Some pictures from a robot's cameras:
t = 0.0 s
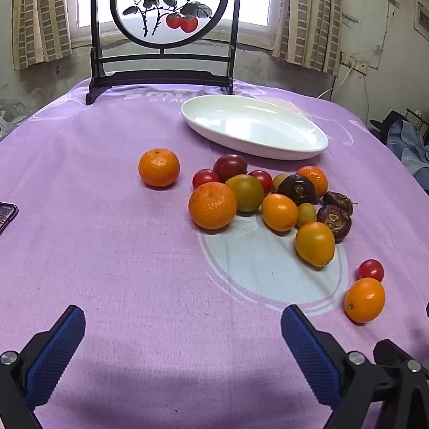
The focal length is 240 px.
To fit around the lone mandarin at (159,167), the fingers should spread 4.5cm.
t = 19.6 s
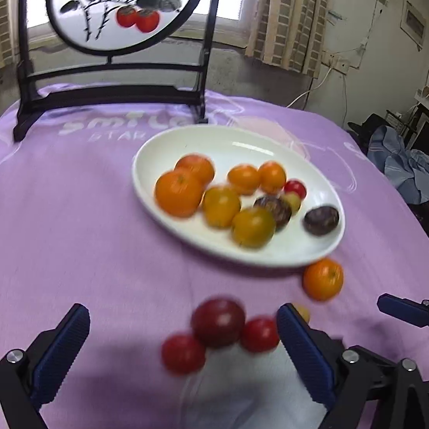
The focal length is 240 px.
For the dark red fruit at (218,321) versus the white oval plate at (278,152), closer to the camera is the dark red fruit.
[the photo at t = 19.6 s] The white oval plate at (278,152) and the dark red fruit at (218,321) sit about 29.0cm from each other.
